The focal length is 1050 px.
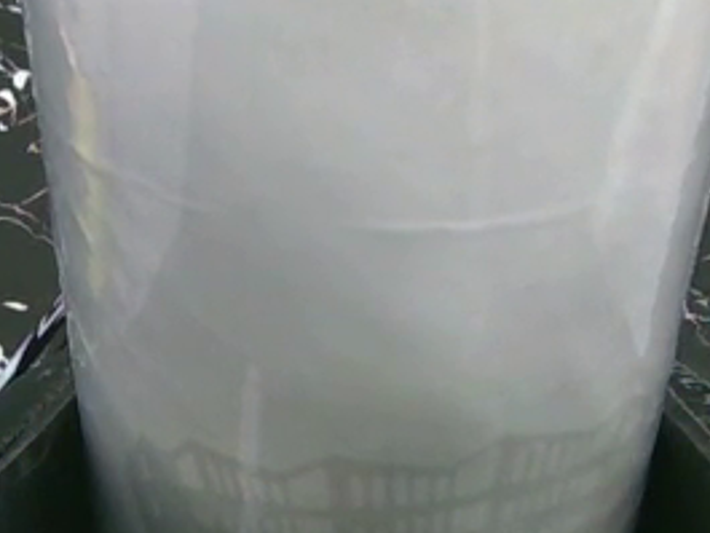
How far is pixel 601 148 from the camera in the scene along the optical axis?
0.243ft

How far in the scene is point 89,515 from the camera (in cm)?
11.4

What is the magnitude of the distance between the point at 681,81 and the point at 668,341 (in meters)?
0.029

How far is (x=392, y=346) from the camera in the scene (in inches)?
3.04

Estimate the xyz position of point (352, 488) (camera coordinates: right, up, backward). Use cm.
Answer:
(0.0, -1.8, -8.4)

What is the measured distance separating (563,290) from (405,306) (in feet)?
0.041

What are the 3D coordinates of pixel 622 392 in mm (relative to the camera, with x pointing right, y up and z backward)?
(23, -11, -91)

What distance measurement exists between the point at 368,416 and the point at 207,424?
14 mm

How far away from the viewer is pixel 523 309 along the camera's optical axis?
0.078m

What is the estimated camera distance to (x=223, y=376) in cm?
8.1

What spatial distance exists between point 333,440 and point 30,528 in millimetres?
32

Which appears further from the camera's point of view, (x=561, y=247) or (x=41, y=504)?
(x=41, y=504)

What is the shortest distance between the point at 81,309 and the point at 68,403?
0.021 metres

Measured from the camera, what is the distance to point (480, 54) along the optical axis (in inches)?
2.64

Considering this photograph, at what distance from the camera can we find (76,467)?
10.9 cm

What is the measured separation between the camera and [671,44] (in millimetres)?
74

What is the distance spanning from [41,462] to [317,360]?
35 millimetres

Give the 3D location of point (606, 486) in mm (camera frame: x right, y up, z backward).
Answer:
(23, -20, -96)

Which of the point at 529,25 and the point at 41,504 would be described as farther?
the point at 41,504

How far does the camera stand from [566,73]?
0.070 m
